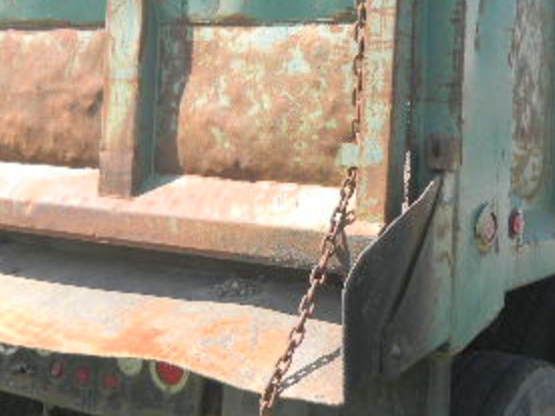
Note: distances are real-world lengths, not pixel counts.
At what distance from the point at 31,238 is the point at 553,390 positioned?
1.67 metres

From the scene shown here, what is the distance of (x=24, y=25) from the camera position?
2847 millimetres

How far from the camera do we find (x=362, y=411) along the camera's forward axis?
92.3 inches

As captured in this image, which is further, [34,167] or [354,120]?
[34,167]

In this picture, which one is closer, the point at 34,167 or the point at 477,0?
the point at 477,0

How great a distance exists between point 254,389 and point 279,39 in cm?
89

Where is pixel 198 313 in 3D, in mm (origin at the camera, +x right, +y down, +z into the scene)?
(-200, 263, 2366)

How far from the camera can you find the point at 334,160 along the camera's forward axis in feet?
7.52

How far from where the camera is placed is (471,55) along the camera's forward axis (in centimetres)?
220

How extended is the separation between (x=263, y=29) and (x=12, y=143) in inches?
37.9

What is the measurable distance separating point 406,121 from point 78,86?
105 cm

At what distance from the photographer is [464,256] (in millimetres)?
2256

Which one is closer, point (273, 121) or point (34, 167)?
point (273, 121)

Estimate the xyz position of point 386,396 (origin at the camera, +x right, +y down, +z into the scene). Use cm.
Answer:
(27, 46, 232)

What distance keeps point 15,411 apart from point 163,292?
1314 mm

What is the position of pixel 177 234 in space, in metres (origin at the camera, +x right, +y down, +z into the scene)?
(-0.26, 0.07, 2.45)

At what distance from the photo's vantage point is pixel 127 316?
2.43 metres

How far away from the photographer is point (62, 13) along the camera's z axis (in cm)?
274

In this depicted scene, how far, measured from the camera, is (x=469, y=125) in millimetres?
2215

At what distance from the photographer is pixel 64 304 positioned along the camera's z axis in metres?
2.56

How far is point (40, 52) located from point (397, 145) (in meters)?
1.23
